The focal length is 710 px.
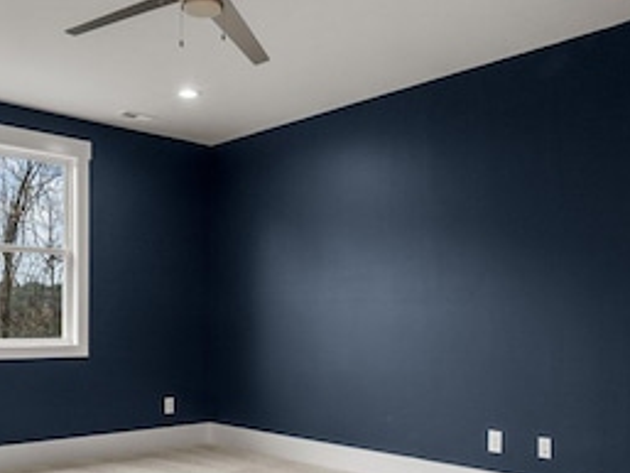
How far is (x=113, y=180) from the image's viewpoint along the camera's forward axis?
5711 millimetres

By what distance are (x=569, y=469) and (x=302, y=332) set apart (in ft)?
7.34

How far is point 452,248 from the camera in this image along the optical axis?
4743mm

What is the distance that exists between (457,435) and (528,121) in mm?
1973

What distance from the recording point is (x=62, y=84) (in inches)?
187

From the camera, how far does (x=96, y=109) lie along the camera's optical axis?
530cm

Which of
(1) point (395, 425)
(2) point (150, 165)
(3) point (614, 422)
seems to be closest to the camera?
(3) point (614, 422)

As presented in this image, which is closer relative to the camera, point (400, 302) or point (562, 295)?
point (562, 295)

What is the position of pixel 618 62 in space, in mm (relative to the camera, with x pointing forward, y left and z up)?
(4149, -1617, 908)

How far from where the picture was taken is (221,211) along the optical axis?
20.7 feet

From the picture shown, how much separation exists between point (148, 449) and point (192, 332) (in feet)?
3.64

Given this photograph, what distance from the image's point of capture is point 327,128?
18.3ft

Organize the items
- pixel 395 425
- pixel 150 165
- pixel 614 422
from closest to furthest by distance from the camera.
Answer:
1. pixel 614 422
2. pixel 395 425
3. pixel 150 165

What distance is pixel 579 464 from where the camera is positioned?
13.0 feet

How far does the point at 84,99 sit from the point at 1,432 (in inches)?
97.1

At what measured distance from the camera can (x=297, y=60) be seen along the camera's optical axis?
4.48 meters

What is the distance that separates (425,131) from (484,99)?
17.6 inches

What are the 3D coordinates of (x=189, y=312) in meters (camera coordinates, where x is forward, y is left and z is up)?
(6.15, 1.12, -0.69)

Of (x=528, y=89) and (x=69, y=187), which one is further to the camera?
(x=69, y=187)

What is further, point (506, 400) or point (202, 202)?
point (202, 202)

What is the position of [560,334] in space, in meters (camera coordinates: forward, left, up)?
(4.18, -1.39, -0.58)

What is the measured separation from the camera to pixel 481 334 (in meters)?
4.51

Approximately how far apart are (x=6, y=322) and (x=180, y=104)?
2.07 metres
